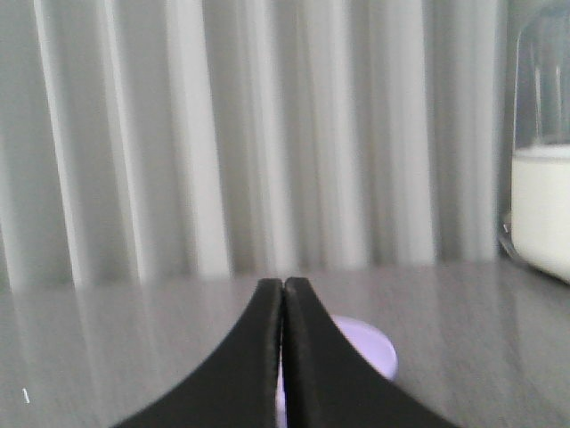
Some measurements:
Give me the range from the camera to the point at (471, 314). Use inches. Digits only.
21.8
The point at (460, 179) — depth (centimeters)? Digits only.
79.8
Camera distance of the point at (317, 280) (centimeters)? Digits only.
75.2
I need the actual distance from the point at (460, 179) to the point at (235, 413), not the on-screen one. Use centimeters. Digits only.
80.7
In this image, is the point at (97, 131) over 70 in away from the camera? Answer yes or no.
No
